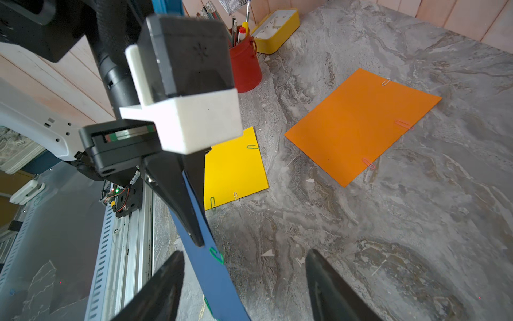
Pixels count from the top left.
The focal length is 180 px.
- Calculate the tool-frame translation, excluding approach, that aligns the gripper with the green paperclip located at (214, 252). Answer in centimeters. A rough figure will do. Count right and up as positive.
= [-3, -4]
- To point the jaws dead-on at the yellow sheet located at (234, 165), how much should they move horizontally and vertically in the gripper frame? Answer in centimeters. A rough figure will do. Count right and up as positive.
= [-3, -10]
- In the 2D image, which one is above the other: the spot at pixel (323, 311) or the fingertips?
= the fingertips
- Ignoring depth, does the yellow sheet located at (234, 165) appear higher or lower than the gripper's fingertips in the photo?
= higher
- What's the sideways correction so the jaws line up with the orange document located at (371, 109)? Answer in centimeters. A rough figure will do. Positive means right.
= 23
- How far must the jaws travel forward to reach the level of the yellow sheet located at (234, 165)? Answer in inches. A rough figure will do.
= 11
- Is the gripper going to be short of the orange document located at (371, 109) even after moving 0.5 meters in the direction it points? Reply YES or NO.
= NO
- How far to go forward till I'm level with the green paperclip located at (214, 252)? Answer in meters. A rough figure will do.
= 0.03
